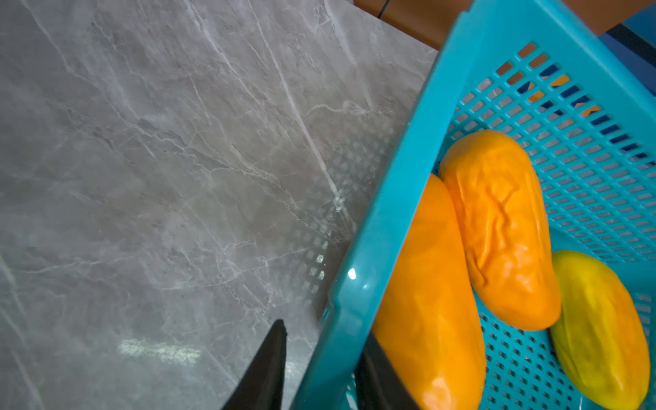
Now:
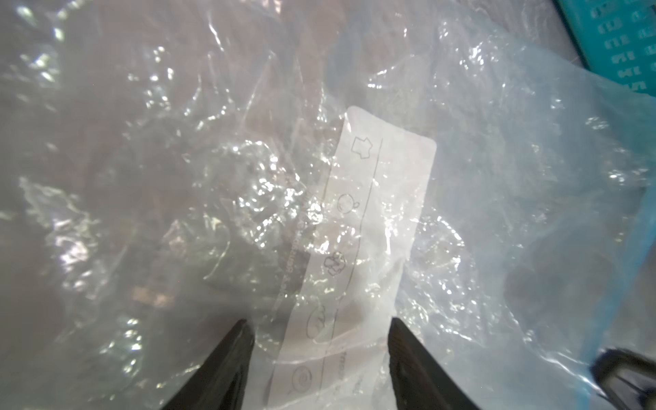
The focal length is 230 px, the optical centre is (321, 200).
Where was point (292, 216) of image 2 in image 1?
out of view
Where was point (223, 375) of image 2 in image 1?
on the gripper
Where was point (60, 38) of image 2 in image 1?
out of view
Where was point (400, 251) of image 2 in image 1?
out of view
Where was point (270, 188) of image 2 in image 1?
out of view
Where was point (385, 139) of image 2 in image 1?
out of view
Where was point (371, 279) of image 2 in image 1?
out of view
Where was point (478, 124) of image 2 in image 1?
out of view
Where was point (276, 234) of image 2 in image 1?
out of view
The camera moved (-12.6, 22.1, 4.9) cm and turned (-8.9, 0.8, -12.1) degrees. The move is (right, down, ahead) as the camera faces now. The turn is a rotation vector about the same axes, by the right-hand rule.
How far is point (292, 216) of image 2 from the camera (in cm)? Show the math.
Match in image 1: out of view, so can't triangulate
Estimated depth ≈ 10.1 cm
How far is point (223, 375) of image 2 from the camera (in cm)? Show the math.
Match in image 1: it moves with the camera, so can't triangulate
Estimated depth ≈ 6.7 cm
